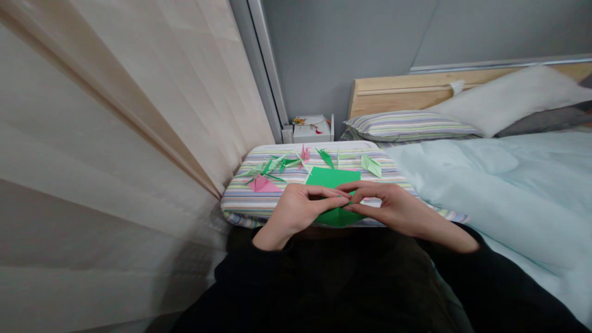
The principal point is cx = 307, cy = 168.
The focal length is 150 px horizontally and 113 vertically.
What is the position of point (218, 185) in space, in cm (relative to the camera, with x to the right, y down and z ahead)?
(-23.8, 6.0, 39.4)

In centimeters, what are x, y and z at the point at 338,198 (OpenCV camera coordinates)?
(4.5, 5.9, 21.3)

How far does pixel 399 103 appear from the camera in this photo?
114.7cm

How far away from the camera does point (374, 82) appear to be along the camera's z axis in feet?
3.423

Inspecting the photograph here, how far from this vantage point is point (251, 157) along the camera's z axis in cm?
54.0

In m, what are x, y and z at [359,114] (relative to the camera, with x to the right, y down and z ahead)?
(0.432, -0.590, 1.208)

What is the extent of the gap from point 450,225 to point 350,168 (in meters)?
0.300

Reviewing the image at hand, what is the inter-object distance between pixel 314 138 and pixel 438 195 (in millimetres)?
672

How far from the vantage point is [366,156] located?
1.575 feet

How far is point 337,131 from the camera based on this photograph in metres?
1.614

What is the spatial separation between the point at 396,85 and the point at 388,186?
4.324ft

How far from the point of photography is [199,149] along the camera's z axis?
12.69 inches

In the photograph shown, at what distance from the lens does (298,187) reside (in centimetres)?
21.2

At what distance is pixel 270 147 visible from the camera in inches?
23.85

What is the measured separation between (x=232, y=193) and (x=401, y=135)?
0.947 metres

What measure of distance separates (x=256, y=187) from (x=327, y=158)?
0.806 ft

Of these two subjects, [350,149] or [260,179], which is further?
[350,149]

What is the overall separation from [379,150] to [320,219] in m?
0.428

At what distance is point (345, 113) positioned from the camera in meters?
1.312
